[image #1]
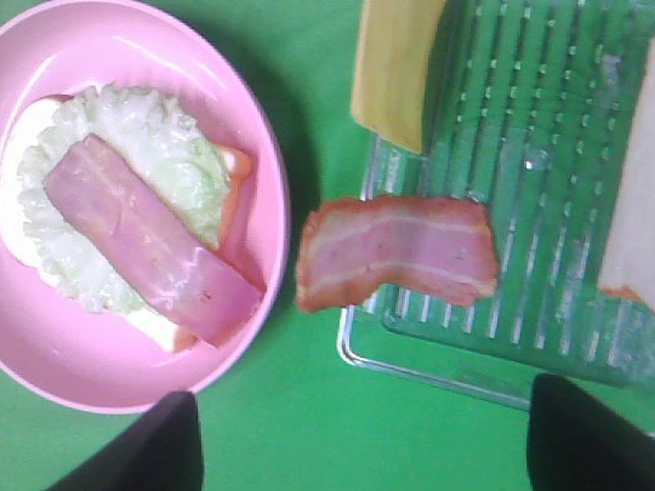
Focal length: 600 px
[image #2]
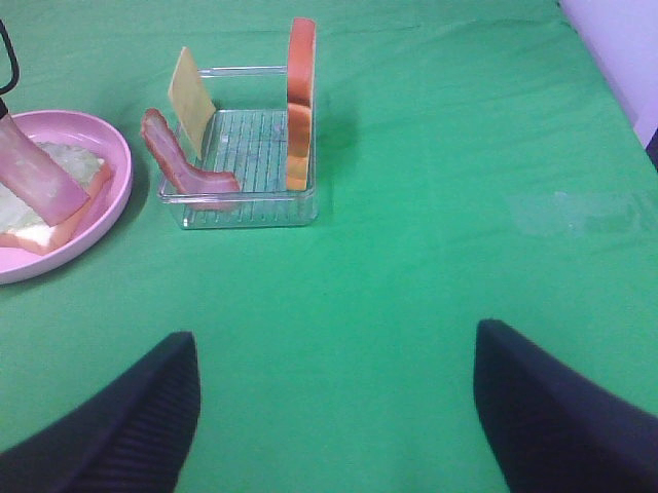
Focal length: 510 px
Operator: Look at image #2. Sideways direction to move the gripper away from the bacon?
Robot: right
